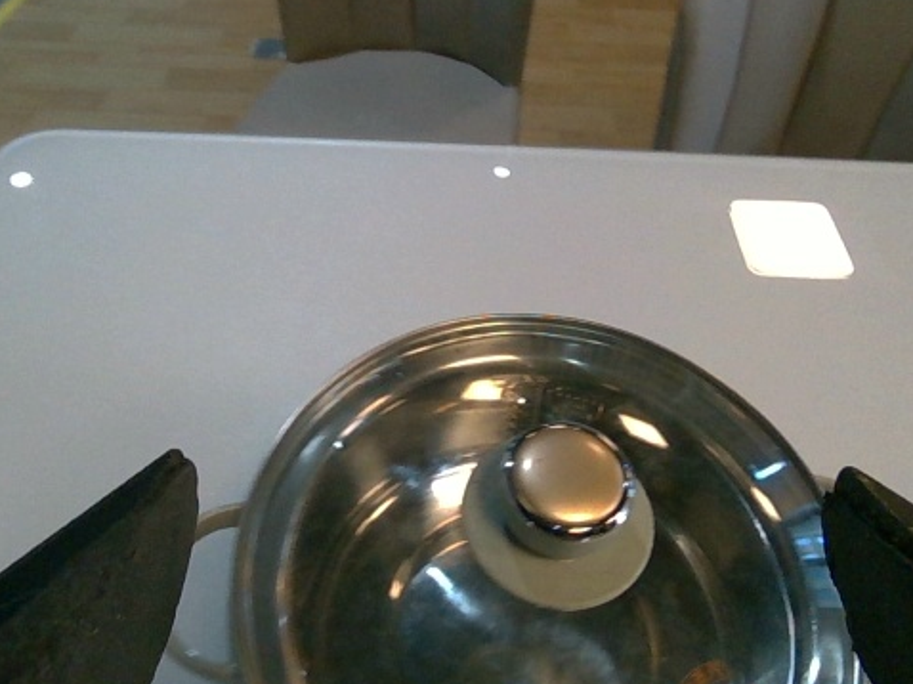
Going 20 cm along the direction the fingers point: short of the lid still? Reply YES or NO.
NO
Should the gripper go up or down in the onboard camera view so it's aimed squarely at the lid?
Down
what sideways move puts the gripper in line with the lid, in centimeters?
Right by 2.3 cm
